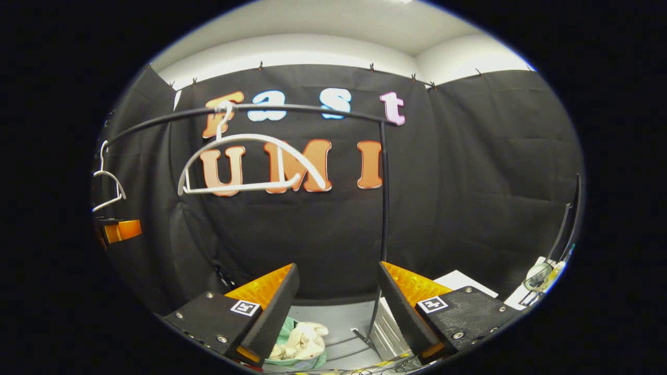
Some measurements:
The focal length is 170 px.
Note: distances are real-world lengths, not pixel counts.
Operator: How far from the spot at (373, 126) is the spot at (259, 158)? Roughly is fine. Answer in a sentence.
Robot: The direct distance between the spot at (259, 158) and the spot at (373, 126) works out to 73 centimetres.
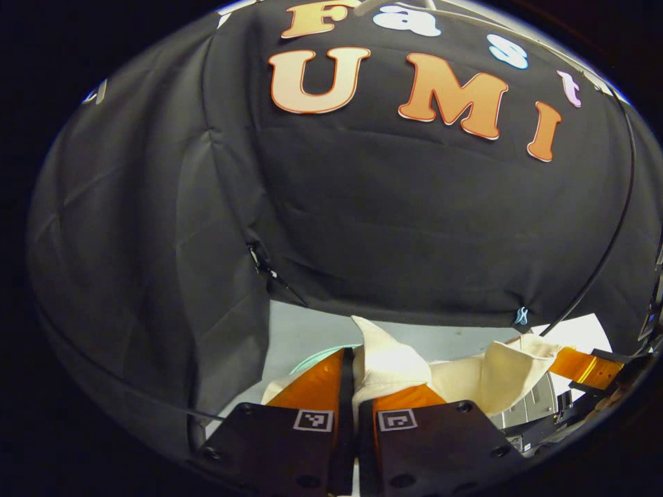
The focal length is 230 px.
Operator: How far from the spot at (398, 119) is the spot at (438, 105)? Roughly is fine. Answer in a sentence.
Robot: The direct distance between the spot at (438, 105) and the spot at (398, 119) works out to 14 centimetres.
